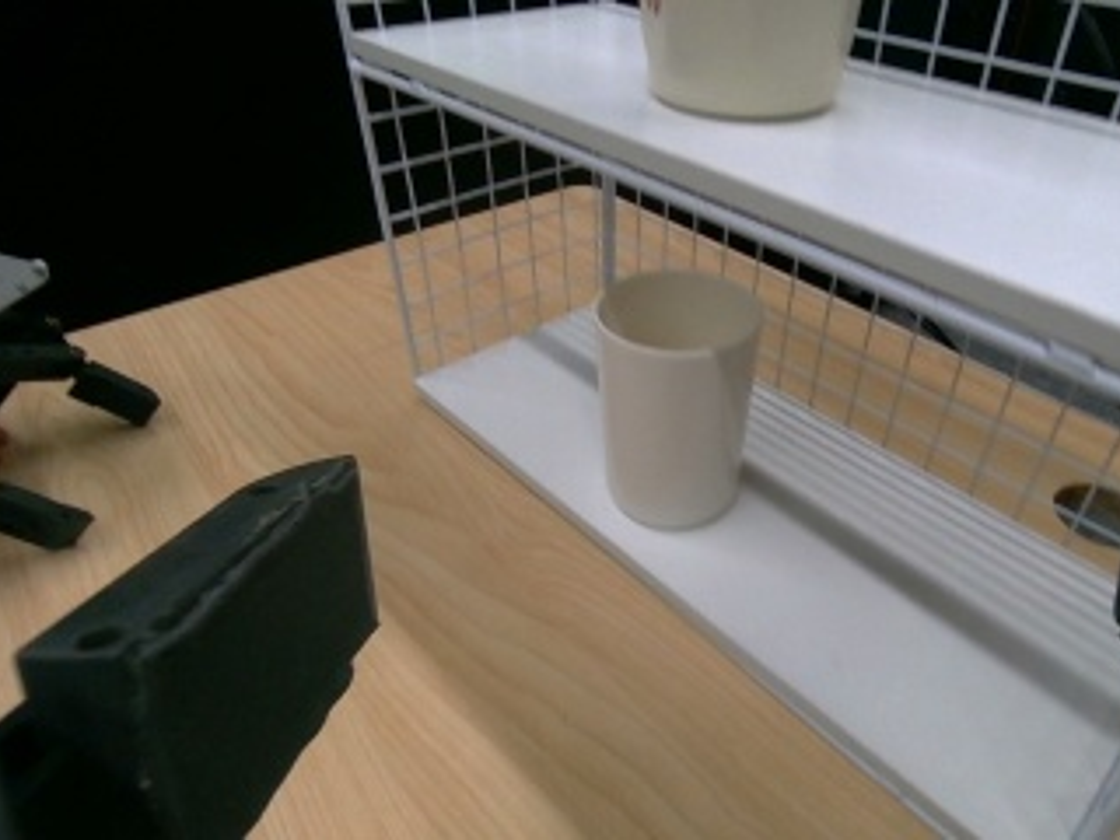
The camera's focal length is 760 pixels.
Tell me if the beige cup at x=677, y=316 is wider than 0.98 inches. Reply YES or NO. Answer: YES
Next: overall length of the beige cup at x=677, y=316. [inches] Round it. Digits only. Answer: 5
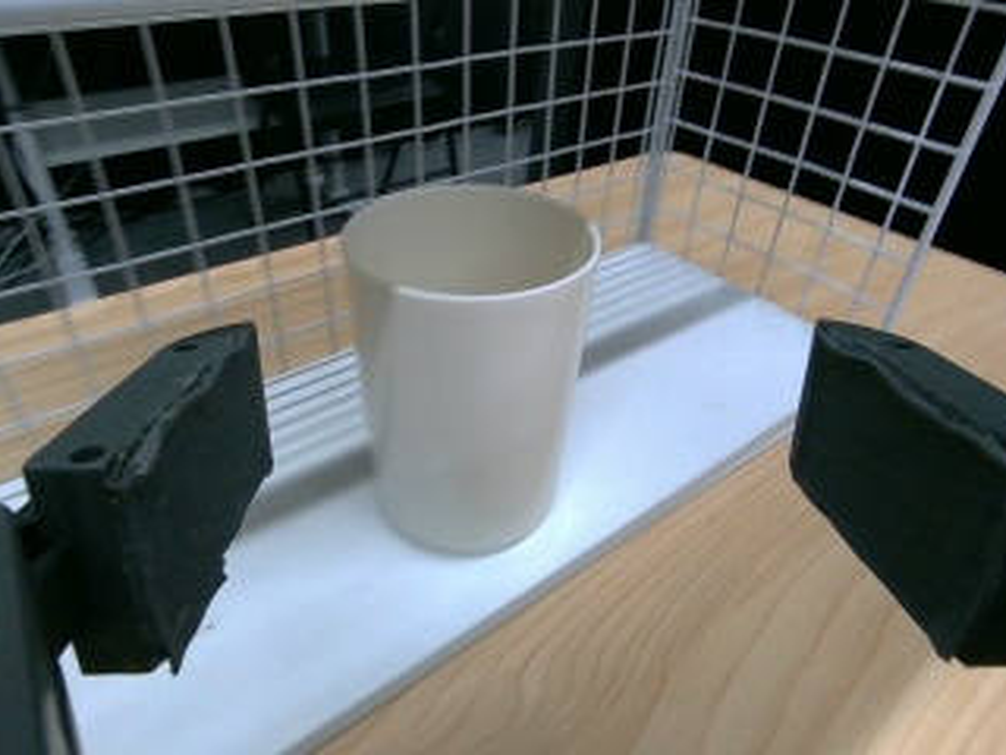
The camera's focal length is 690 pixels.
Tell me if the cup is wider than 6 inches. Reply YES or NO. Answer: NO
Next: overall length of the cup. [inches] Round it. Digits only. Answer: 5
